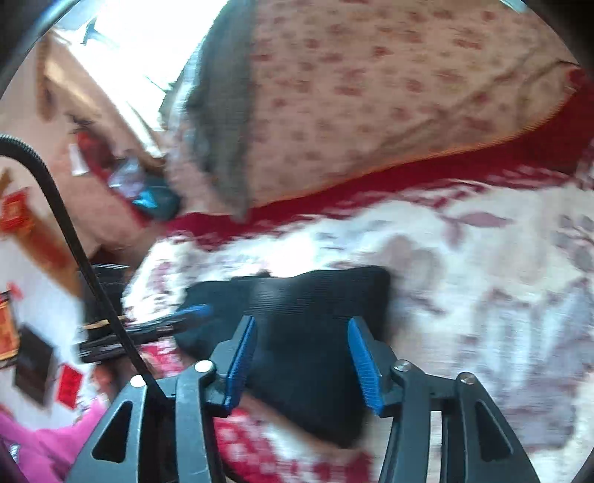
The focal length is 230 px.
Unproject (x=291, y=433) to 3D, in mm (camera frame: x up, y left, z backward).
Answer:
(-151, 6, -163)

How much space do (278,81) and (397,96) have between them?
26.5 cm

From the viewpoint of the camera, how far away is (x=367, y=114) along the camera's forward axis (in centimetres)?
31.8

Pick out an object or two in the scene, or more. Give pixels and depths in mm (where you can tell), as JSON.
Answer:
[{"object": "black cable", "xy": [74, 241]}, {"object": "pants", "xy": [315, 297], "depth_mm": 153}]

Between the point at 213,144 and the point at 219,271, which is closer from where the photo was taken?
the point at 219,271

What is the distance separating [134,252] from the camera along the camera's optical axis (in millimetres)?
1403

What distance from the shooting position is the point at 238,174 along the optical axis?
552mm

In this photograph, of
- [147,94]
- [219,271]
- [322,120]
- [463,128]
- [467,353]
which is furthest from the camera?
[147,94]

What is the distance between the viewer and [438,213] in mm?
213

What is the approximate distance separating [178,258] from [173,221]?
0.29 m

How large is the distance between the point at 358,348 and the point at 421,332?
91mm

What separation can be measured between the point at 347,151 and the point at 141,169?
1067 mm

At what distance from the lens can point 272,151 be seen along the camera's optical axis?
48.2cm

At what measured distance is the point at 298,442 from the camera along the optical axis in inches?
5.97

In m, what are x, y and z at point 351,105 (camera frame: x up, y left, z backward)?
(0.281, -0.094, -0.329)

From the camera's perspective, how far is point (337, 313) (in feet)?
0.46

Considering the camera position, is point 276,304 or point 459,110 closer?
point 276,304

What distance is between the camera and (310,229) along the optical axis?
36.3 cm
